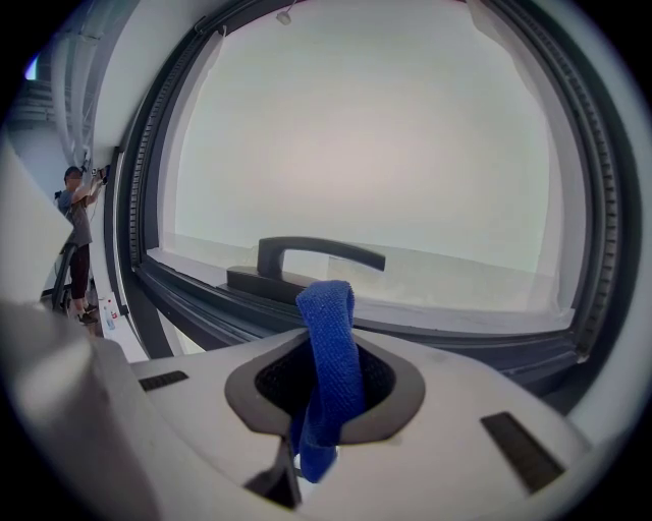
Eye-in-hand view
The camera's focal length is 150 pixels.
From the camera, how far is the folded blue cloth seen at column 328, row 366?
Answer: About 6.8 cm
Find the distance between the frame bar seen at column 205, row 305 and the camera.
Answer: About 14.6 cm
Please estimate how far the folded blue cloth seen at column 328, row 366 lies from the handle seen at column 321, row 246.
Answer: About 9.0 cm
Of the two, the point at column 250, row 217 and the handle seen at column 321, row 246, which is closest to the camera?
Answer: The handle seen at column 321, row 246
